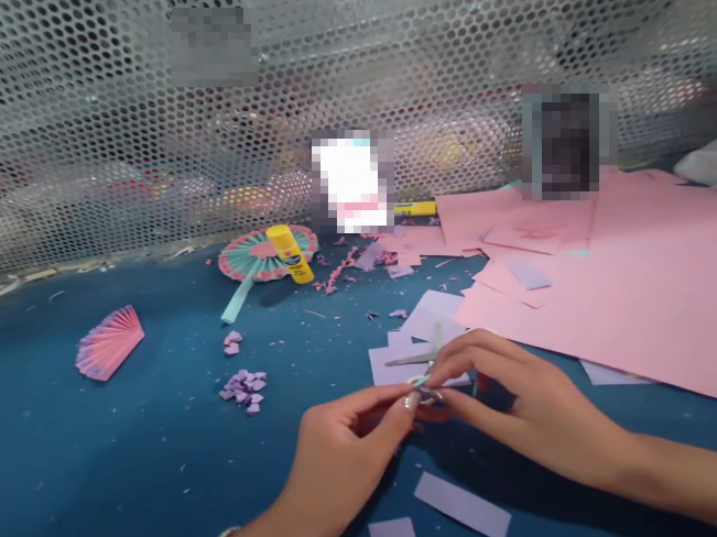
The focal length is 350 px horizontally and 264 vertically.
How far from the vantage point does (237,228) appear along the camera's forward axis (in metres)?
0.524

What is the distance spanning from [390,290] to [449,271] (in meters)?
0.072

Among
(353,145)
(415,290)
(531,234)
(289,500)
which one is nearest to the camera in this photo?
(289,500)

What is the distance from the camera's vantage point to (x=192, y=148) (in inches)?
16.05

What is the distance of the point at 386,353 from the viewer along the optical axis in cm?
31.4

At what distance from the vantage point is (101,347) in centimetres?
36.3

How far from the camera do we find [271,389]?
0.302m

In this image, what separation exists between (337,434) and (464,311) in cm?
19.4

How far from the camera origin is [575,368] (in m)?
0.280

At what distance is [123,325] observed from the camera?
1.279 ft

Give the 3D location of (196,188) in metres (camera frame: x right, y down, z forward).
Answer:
(-0.222, -0.146, 0.459)

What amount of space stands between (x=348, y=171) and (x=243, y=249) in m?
0.202

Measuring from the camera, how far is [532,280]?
0.359 metres

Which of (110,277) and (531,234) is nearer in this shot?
(531,234)

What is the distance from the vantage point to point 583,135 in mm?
441

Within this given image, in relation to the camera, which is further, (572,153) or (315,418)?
(572,153)

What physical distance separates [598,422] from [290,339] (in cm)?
25.0

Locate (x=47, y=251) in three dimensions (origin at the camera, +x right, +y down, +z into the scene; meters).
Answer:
(-0.513, -0.037, 0.532)

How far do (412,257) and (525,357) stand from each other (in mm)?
226

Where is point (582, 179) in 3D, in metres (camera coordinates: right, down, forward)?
(0.268, -0.142, 0.438)

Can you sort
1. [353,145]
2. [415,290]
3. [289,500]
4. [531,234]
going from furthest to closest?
[353,145], [531,234], [415,290], [289,500]

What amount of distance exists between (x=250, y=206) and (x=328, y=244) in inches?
5.87

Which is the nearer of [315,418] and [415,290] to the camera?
[315,418]
